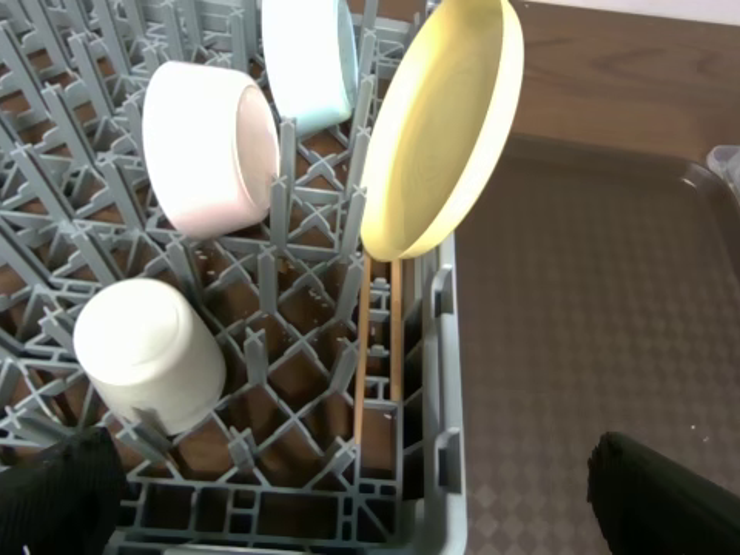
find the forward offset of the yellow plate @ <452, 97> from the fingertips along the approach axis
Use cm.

Around 29.0 centimeters forward.

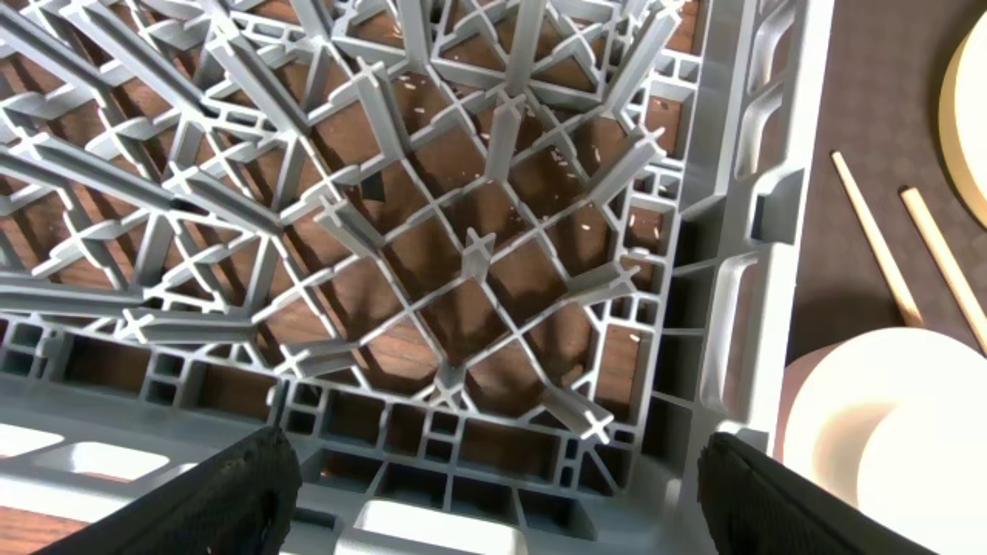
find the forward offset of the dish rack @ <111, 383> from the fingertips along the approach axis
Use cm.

Around 12.6 centimeters forward.

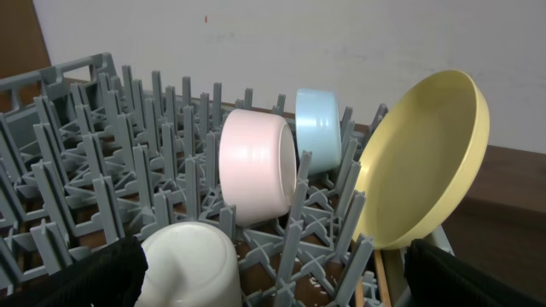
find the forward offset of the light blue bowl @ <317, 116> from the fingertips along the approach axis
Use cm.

Around 23.3 centimeters forward.

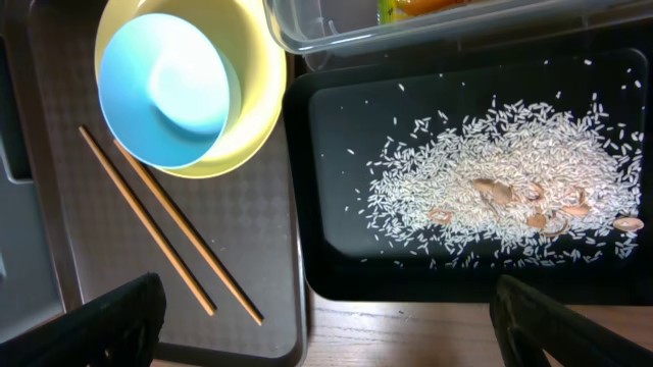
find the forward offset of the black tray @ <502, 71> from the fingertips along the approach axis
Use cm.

Around 19.0 centimeters forward.

